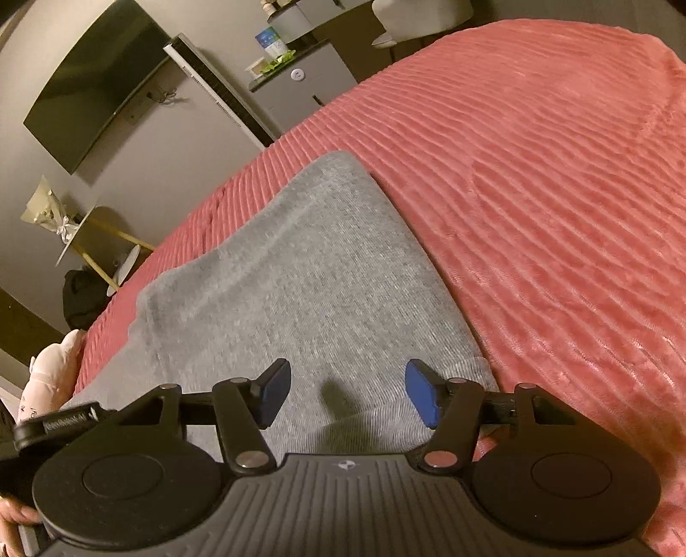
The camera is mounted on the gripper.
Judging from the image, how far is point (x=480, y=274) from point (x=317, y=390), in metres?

0.129 metres

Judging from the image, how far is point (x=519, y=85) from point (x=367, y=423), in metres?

0.381 metres

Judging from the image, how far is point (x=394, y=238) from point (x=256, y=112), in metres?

1.581 metres

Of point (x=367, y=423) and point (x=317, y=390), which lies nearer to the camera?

Point (x=367, y=423)

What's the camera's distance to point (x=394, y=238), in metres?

0.217 metres

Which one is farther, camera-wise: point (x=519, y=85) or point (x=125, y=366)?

Point (x=125, y=366)

